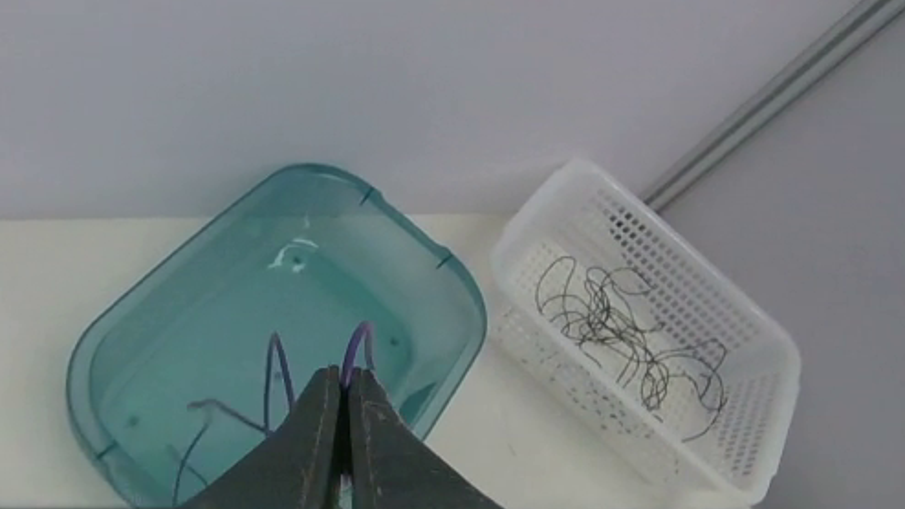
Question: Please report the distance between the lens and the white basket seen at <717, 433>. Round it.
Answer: 80 centimetres

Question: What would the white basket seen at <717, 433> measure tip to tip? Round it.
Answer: 36 centimetres

